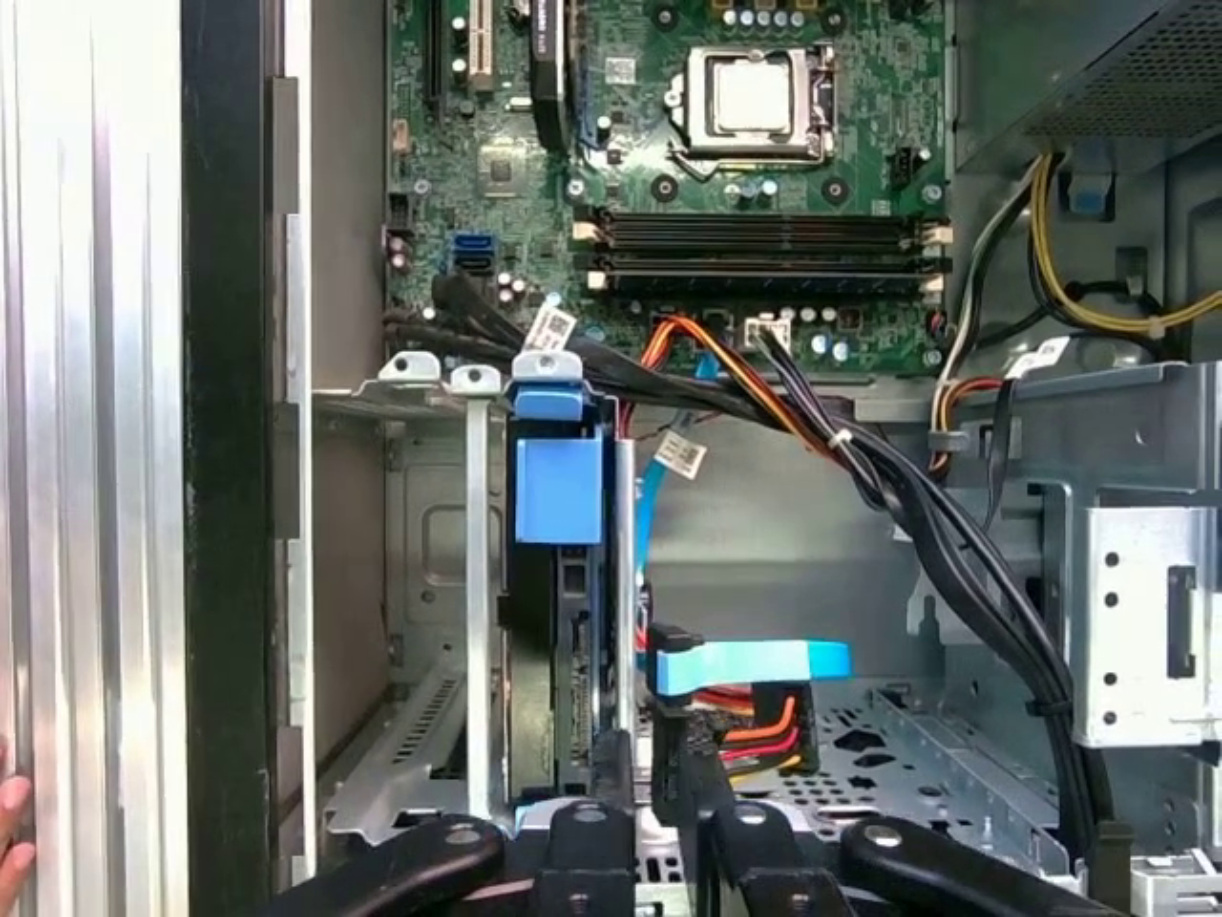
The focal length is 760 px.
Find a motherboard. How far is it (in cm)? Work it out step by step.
Location: (728, 163)
Edge pixels: (388, 188), (944, 188)
Size in pixels = 944 - 388 = 556 px
Physical size ≈ 24.3 cm
Depth = focal length · physical size / size in pixels = 760 · 24.3 / 556 = 33.2 cm
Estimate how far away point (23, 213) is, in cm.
33.8
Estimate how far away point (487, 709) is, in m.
0.19
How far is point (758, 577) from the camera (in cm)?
35.0
